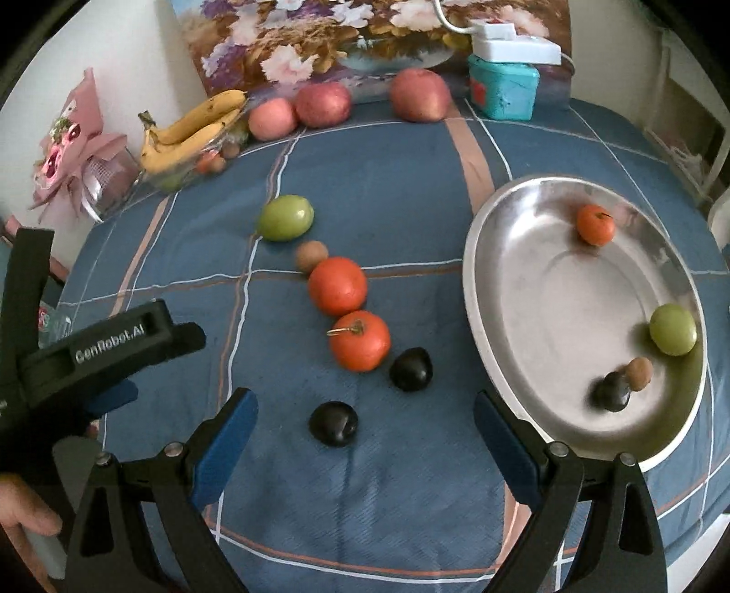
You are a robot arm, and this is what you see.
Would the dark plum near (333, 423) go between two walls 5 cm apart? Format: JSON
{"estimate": true}
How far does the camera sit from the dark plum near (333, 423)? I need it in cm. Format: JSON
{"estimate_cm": 14.6}
